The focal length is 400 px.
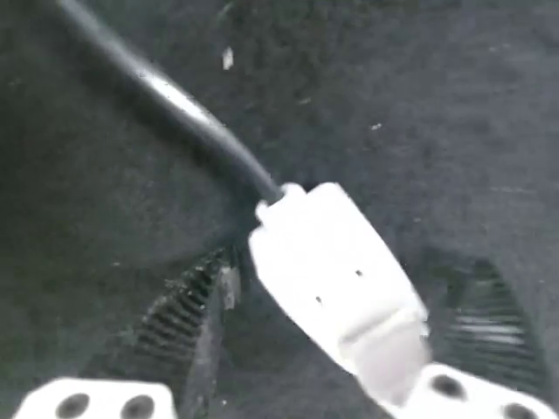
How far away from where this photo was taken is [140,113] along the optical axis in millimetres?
99

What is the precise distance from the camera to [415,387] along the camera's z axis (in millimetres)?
76

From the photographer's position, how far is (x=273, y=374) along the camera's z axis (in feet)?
0.468

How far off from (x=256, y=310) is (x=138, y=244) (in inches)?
1.69

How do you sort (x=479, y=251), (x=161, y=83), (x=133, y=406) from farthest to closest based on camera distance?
1. (x=479, y=251)
2. (x=161, y=83)
3. (x=133, y=406)

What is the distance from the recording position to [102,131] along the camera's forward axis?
101 millimetres

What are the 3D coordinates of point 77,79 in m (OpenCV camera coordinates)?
(-0.047, -0.029, 0.095)

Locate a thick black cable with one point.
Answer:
(175, 105)

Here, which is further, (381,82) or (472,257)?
(472,257)

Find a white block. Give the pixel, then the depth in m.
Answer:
(332,261), 0.101 m

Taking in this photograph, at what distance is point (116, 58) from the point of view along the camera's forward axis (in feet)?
0.306

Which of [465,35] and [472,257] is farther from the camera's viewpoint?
[472,257]

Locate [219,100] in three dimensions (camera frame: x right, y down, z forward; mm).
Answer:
(-14, -26, 99)

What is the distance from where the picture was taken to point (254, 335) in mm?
134

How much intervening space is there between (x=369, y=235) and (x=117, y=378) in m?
0.065

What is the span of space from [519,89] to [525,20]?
1.7cm

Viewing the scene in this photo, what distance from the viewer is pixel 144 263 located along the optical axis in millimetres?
119

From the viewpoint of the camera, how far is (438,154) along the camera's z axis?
0.359ft
